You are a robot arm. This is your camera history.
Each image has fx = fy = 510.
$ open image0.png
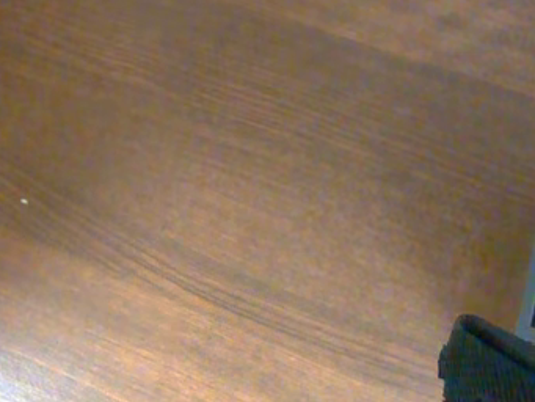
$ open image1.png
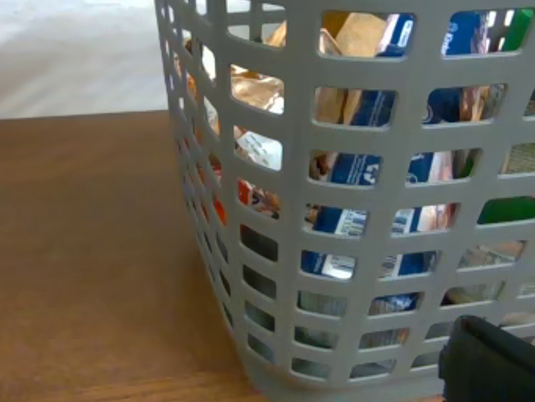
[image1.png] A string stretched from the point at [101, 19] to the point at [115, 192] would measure 21.9 cm.
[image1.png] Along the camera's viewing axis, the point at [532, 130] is 18.1 cm out.
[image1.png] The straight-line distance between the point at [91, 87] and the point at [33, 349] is 36.5 cm.
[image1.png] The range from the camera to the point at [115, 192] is 45.2 cm.
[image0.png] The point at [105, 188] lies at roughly 45.8 cm from the camera.
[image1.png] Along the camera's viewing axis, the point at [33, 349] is 29.8 cm out.
